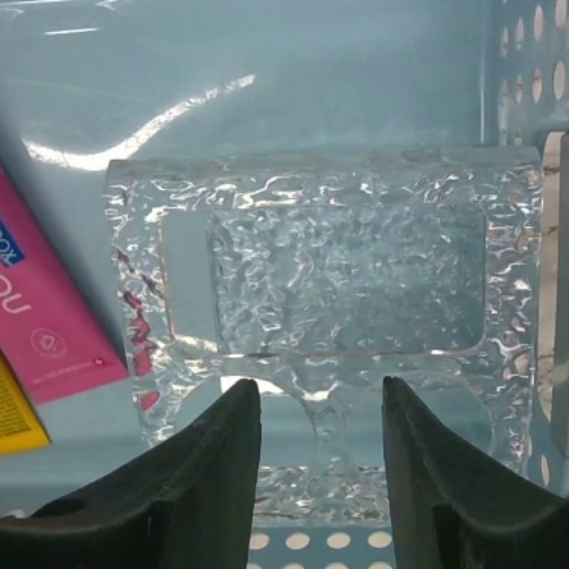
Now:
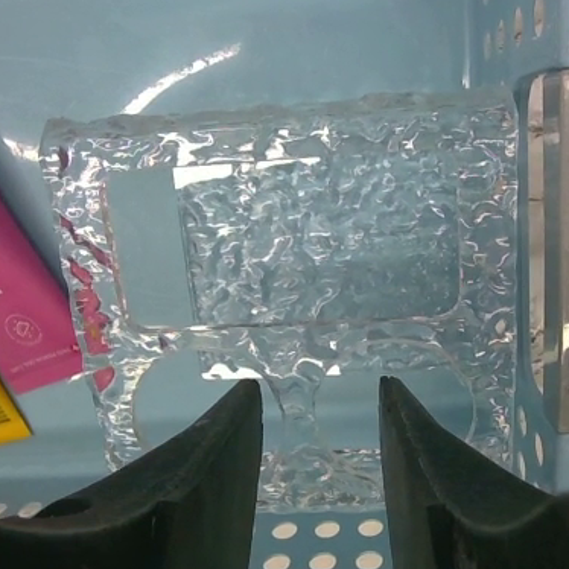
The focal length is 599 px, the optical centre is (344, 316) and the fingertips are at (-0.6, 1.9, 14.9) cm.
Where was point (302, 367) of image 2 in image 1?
[335, 393]
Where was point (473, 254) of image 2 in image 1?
[498, 297]
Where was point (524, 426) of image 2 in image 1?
[530, 448]
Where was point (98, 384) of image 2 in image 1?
[143, 404]
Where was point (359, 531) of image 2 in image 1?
[369, 542]
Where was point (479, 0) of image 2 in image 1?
[497, 51]
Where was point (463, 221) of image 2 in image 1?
[489, 267]
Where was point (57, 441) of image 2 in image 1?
[73, 450]
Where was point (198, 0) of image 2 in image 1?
[228, 38]
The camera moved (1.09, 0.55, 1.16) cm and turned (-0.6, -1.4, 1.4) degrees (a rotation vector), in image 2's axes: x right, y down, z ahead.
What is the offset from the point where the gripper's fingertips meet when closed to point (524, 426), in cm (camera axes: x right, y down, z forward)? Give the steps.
Match in image 1: (530, 448)
Lens distortion: small
Without the rotation = (530, 448) rotated by (0.6, 1.4, -1.4) degrees = (549, 438)
Disparity in x = 549 - 524 = 25 px
Pixels from centre = 549 - 344 = 205 px
Depth = (focal length * move right - pixels from centre * move ahead) / disparity = (599 * 1.09 - 205 * 1.16) / 25 = (652.91 - 237.8) / 25 = 415.11 / 25 = 16.6 cm
Right of the camera = (x - centre x) * depth / focal length = (524 - 344) * 16.6 / 599 = 5.0 cm
Down from the camera = (y - centre y) * depth / focal length = (426 - 316) * 16.6 / 599 = 3.0 cm
Offset = (right, down, depth) - fingertips = (5.0, 3.0, 16.6) - (-0.6, 1.9, 14.9) = (5.6, 1.1, 1.7) cm
Would the fingertips close on that exact spot? no
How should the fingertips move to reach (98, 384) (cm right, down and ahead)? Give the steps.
Match in image 1: (143, 404)
Lens distortion: small
Without the rotation = (143, 404) rotated by (0.6, 1.4, -1.4) degrees = (162, 402)
Disparity in x = 162 - 98 = 64 px
Pixels from centre = 162 - 344 = -182 px
Depth = (focal length * move right - pixels from centre * move ahead) / disparity = (599 * 1.09 - (-182) * 1.16) / 64 = (652.91 - (-211.12)) / 64 = 864.03 / 64 = 13.5 cm
Right of the camera = (x - centre x) * depth / focal length = (98 - 344) * 13.5 / 599 = -5.5 cm
Down from the camera = (y - centre y) * depth / focal length = (384 - 316) * 13.5 / 599 = 1.5 cm
Offset = (right, down, depth) - fingertips = (-5.5, 1.5, 13.5) - (-0.6, 1.9, 14.9) = (-4.9, -0.4, -1.4) cm
Would the fingertips close on that exact spot? maybe
